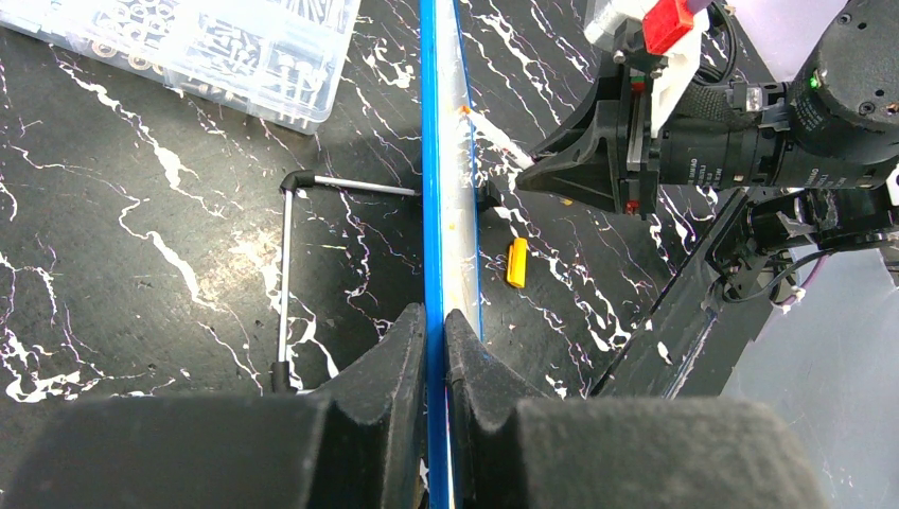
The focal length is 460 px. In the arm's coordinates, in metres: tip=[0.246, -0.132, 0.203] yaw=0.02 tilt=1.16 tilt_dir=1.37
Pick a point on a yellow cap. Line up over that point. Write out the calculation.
Yellow cap: at (516, 267)
Spot straight below the gripper: (316, 341)
Error right in the picture ~ 0.161 m
Error up in the picture ~ 0.064 m
Picture right, in the arm's axes = (cos(yaw), sin(yaw)) = (cos(0.02), sin(0.02)) = (1.000, 0.020)
Picture up, in the arm's axes = (-sin(yaw), cos(yaw)) = (-0.020, 1.000)
Move = error right * picture right + error up * picture up = 0.161 * (1.000, 0.020) + 0.064 * (-0.020, 1.000) = (0.160, 0.067) m
New position = tip + move = (0.246, -0.132) + (0.160, 0.067) = (0.406, -0.065) m
Distance to move = sqrt(0.160**2 + 0.067**2) = 0.173 m
Lined up to begin with (within 0.02 m)? 0.173 >= 0.02, so no
